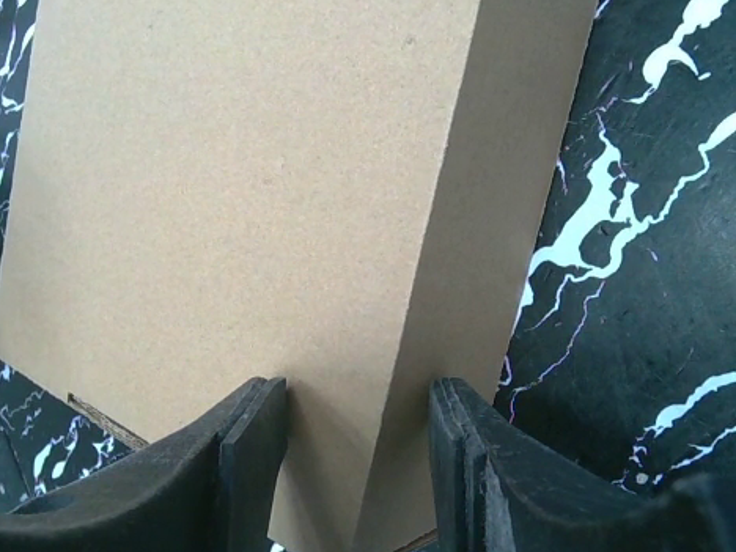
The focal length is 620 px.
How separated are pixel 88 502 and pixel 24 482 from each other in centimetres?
33.7

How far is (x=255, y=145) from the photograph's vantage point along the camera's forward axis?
0.522ft

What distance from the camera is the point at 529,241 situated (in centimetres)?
17.3

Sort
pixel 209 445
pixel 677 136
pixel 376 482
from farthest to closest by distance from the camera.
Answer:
pixel 677 136
pixel 376 482
pixel 209 445

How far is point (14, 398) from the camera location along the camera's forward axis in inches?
14.11

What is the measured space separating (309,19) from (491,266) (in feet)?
0.243

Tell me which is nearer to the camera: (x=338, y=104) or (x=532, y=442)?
(x=532, y=442)

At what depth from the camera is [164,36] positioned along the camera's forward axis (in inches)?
7.23

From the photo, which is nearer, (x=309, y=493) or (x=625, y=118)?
(x=309, y=493)

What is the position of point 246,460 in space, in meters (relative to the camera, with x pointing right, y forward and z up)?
(-0.021, 0.107, -0.032)

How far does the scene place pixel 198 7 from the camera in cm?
17.5

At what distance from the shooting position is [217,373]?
0.533 ft

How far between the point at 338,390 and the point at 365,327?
16 mm

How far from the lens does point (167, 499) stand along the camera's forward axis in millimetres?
72

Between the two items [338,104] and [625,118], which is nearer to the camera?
[338,104]

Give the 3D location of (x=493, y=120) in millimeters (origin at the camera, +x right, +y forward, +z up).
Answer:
(28, 141, 35)

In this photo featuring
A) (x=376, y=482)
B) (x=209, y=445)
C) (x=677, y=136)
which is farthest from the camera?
(x=677, y=136)

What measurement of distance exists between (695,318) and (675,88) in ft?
0.193

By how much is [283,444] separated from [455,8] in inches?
4.08

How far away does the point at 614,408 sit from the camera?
160mm

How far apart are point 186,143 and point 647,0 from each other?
129mm

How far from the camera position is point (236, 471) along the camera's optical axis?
10.0 cm

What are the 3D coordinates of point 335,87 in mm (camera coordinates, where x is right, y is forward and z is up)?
(-7, 145, 43)
